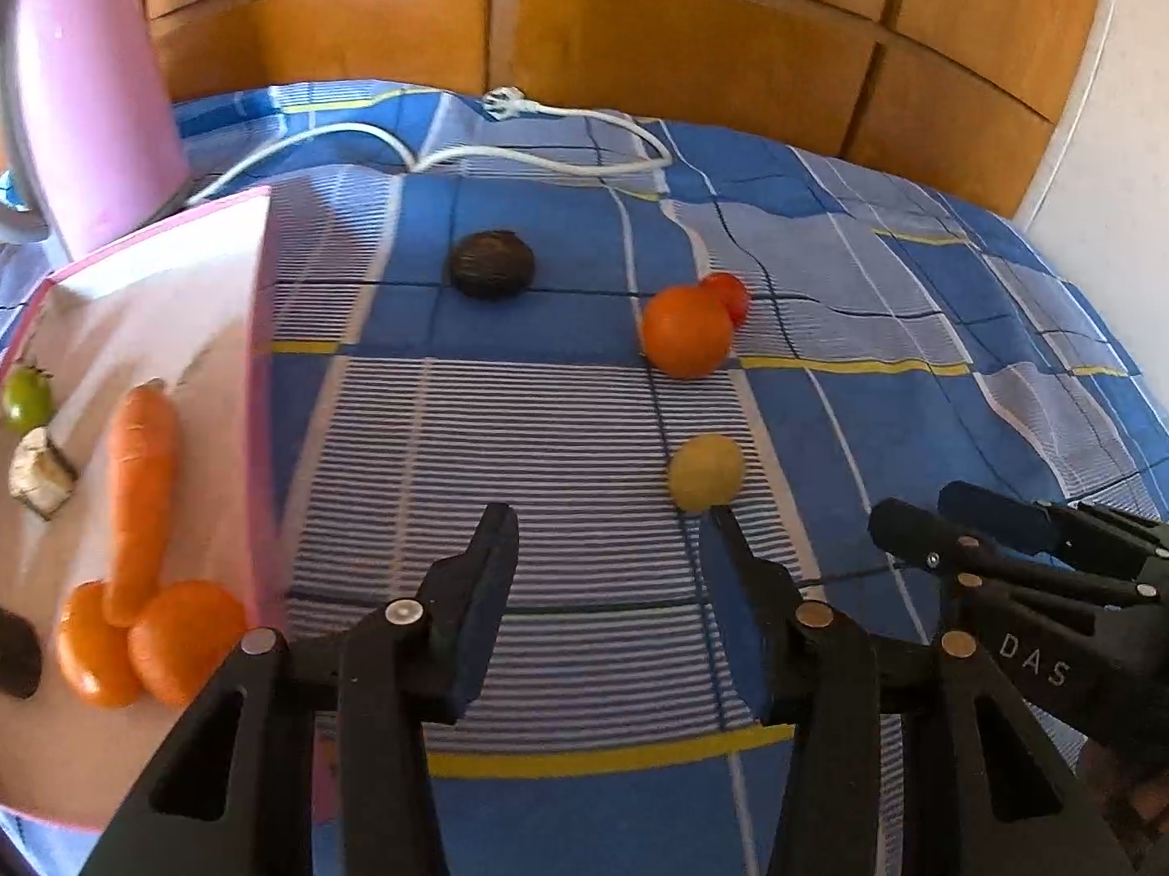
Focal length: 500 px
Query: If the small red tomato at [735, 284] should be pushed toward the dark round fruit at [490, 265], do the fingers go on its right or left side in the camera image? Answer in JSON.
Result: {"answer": "right"}
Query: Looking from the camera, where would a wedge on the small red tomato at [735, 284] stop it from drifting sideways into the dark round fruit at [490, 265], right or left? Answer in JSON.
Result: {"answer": "left"}
